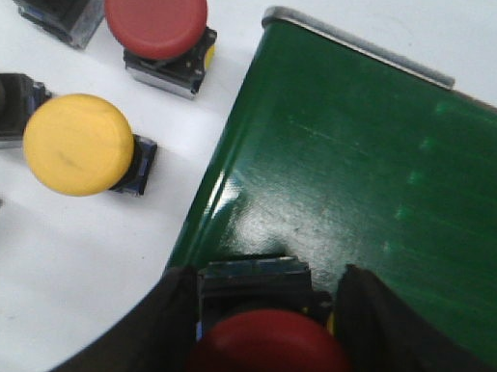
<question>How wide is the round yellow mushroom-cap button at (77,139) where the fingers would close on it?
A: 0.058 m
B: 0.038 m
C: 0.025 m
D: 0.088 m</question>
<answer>B</answer>
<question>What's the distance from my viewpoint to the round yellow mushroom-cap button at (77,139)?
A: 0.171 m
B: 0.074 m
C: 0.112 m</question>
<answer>A</answer>
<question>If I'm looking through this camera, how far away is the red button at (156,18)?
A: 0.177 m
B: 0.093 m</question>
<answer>A</answer>
